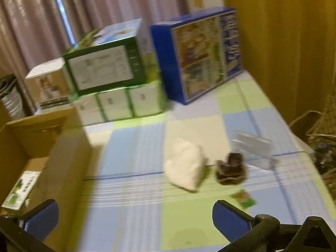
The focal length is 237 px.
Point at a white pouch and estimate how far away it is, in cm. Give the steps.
Location: (185, 168)
Endpoints: (177, 185), (193, 144)
Size in pixels = √((193 − 177)² + (185 − 144)²) = 44 px
Real size ≈ 8.4 cm
Distance = focal length × real size ÷ size in pixels = 237 × 8.4 ÷ 44 = 45.2 cm
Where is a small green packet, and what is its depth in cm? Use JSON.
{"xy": [244, 198], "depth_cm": 36.4}
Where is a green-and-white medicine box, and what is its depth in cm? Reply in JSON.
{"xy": [21, 190], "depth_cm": 48.6}
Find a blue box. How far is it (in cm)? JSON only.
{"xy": [199, 52], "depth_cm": 59.8}
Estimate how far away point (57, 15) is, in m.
1.389
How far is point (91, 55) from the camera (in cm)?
56.4
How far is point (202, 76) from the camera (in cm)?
63.9
